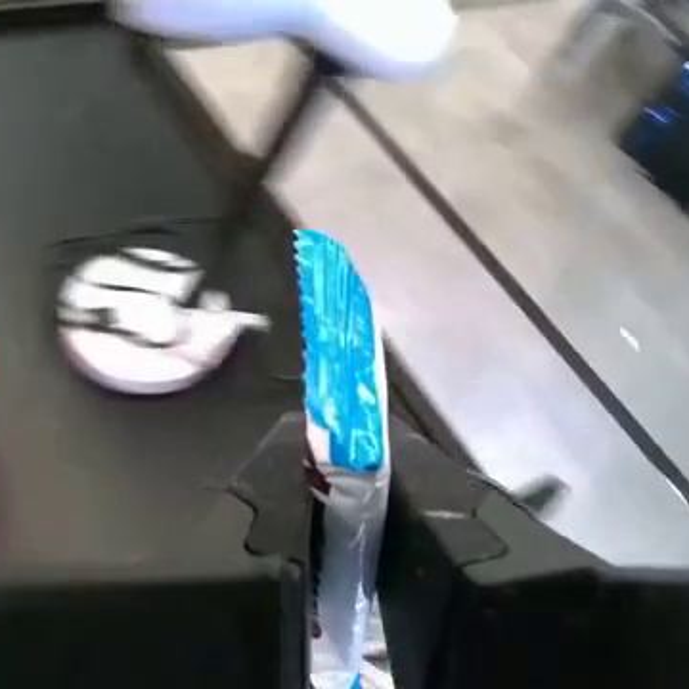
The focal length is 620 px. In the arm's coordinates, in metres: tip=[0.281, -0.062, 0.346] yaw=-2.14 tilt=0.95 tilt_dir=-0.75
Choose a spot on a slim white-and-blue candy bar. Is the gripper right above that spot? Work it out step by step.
Slim white-and-blue candy bar: at (339, 364)
Going straight down, the gripper lands at: (158, 652)
Error right in the picture ≈ -0.011 m (measured parallel to the ground, though from here the point appears right of the landing spot)
Error up in the picture ≈ -0.003 m
Picture right, in the arm's axes = (cos(yaw), sin(yaw)) = (cos(-2.14), sin(-2.14)) = (-0.539, -0.842)
Picture up, in the arm's axes = (-sin(yaw), cos(yaw)) = (0.842, -0.539)
Move = error right × picture right + error up × picture up = -0.011 × (-0.539, -0.842) + (-0.003) × (0.842, -0.539) = (0.003, 0.011) m
Target = tip + move = (0.281, -0.062) + (0.003, 0.011) = (0.284, -0.051) m
Length of the move = √(0.003² + 0.011²) = 0.011 m
Lined up (within 0.02 m)? 0.011 < 0.02, so yes
